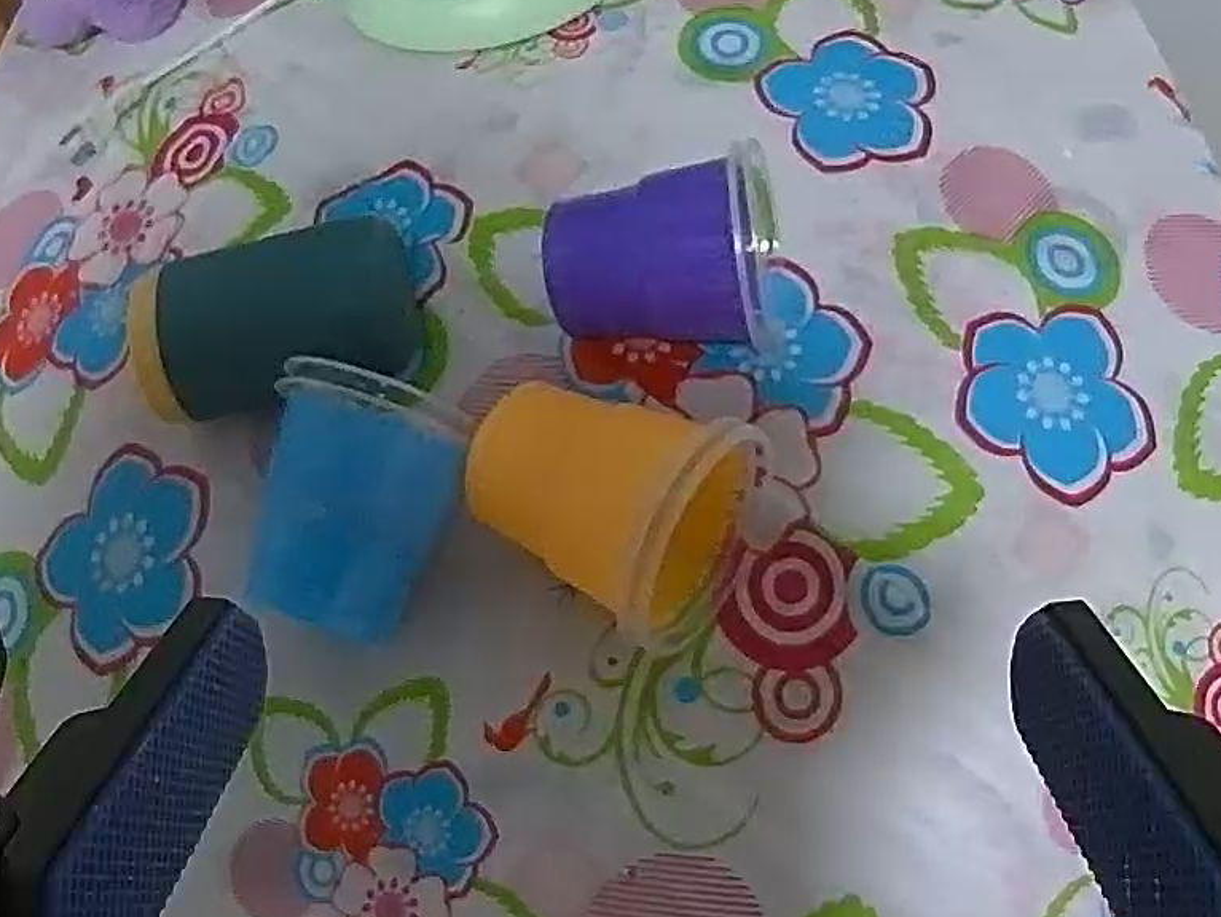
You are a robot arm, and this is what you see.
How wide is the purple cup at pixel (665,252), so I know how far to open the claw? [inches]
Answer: 2.4 inches.
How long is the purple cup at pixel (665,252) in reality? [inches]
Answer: 3.3 inches.
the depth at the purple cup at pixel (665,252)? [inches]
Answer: 13.4 inches.
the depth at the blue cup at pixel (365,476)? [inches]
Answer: 11.8 inches.
